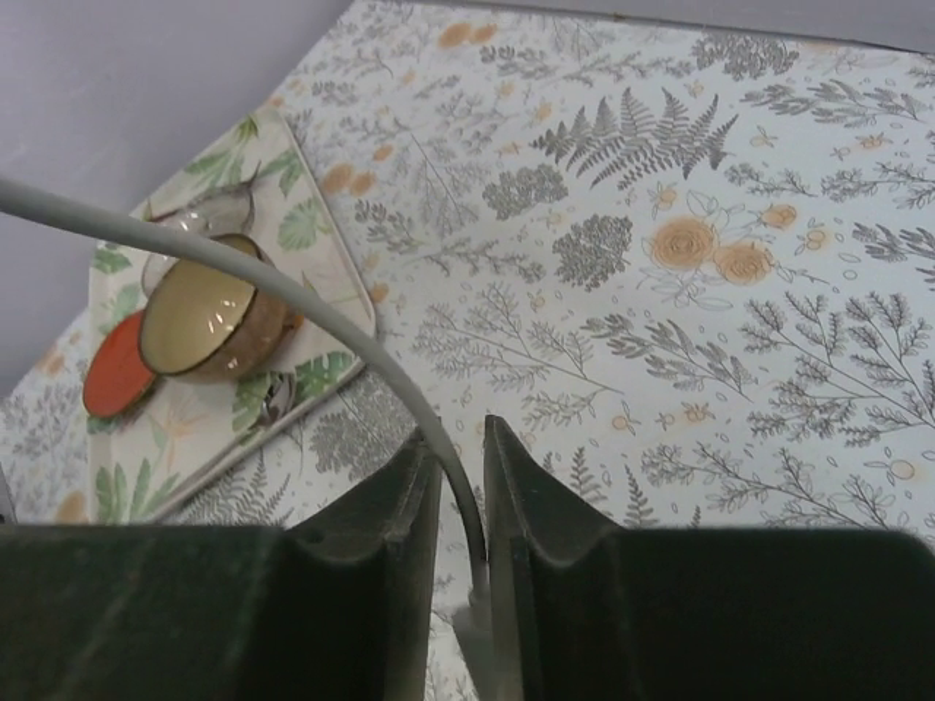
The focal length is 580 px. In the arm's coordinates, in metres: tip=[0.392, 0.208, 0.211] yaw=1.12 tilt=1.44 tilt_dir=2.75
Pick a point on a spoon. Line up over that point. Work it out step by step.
Spoon: pixel (281, 395)
Going straight down, the gripper lands at: (625, 570)
Gap right in the image ~ -0.246 m
Gap up in the image ~ 0.151 m
Image right, in the arm's axes = (cos(yaw), sin(yaw)) = (cos(1.12), sin(1.12)) = (0.436, 0.900)
Image up, in the arm's axes = (-sin(yaw), cos(yaw)) = (-0.900, 0.436)
Move = gap right * image right + gap up * image up = -0.246 * (0.436, 0.900) + 0.151 * (-0.900, 0.436) = (-0.243, -0.156) m
Target = tip + move = (0.392, 0.208) + (-0.243, -0.156) = (0.149, 0.052) m
Distance to move = sqrt((-0.243)**2 + (-0.156)**2) = 0.289 m
Lined up before the move (within 0.02 m)? 0.289 >= 0.02, so no
